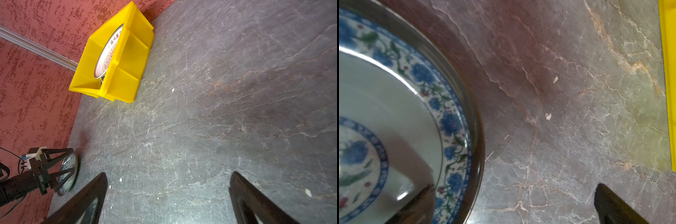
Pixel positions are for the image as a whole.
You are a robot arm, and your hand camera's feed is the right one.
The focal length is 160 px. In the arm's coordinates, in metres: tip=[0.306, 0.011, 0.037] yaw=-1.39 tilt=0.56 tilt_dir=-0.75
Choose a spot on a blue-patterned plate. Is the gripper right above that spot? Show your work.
Blue-patterned plate: at (360, 108)
Going straight down, the gripper lands at: (496, 170)
Offset right in the image ≈ -0.069 m
Offset up in the image ≈ 0.050 m
Image right, in the arm's axes = (cos(yaw), sin(yaw)) = (cos(-1.39), sin(-1.39)) = (0.180, -0.984)
Image up, in the arm's axes = (-sin(yaw), cos(yaw)) = (0.984, 0.180)
Move = offset right × image right + offset up × image up = -0.069 × (0.180, -0.984) + 0.050 × (0.984, 0.180) = (0.037, 0.077) m
Goal = tip + move = (0.306, 0.011) + (0.037, 0.077) = (0.343, 0.088) m
Distance to move = √(0.037² + 0.077²) = 0.085 m
Lined up (within 0.02 m)? 0.085 ≥ 0.02, so no
